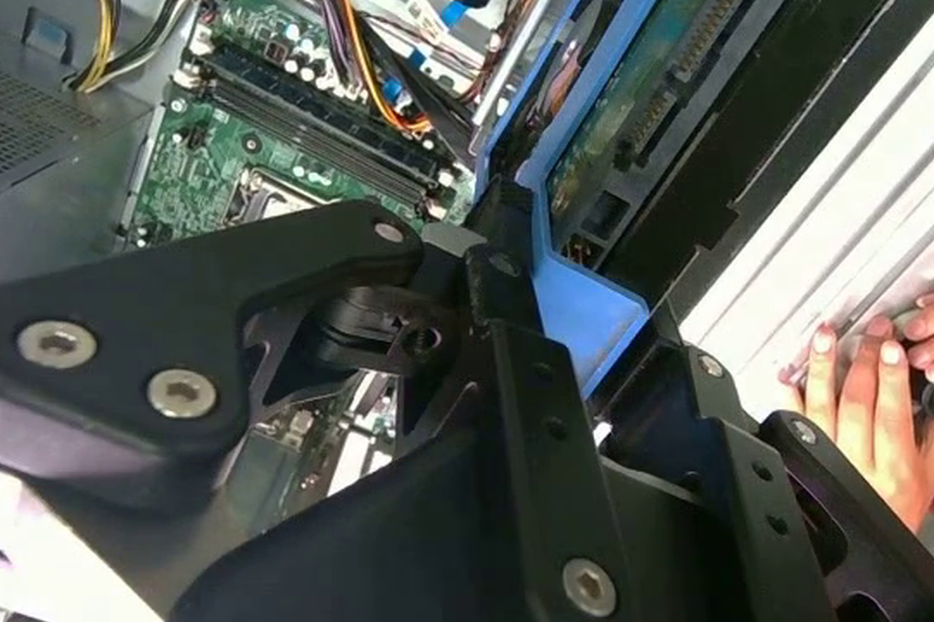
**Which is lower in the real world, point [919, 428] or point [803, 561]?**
It's point [919, 428].

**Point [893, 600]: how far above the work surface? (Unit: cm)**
Its height is 33.3 cm.

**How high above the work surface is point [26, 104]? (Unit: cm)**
It's 5.7 cm up.

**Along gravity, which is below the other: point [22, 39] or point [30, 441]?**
It's point [22, 39].

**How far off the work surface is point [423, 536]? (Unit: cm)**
Its height is 34.5 cm.

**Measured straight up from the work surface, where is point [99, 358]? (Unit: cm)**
It's 33.9 cm up.

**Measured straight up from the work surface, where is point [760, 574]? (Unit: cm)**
It's 34.3 cm up.

